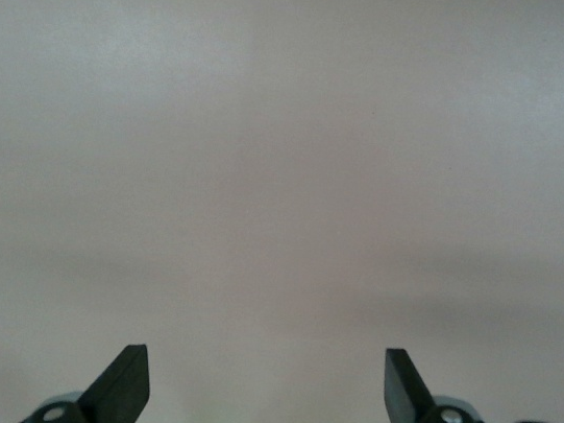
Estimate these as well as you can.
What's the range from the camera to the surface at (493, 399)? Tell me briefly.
Looks like 23.6 inches.
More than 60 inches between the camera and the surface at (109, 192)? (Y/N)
N
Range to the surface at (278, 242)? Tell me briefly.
22.9 inches from the camera.
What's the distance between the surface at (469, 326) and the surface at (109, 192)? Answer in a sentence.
It's about 22.0 inches.
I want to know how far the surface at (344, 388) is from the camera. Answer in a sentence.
The camera is 24.3 inches from the surface at (344, 388).
